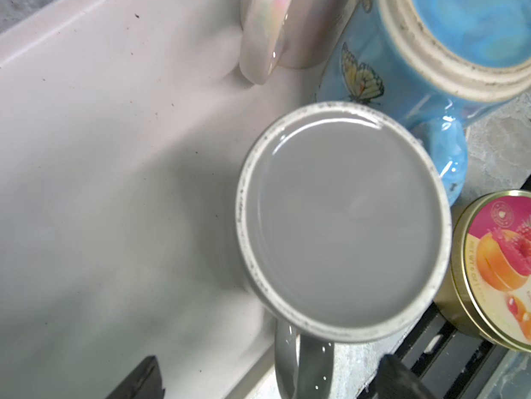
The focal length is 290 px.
Up or down in image to aim the fingers at the grey mug at (343, 224):
up
forward distance from the gripper tips along the gripper's axis to the grey mug at (343, 224) (meters):
0.02
jaw tip to the blue butterfly mug at (476, 19) distance (meters):
0.15
the grey mug at (343, 224) lateral position vs fingertips (meters; use signs: + is right):
0.03
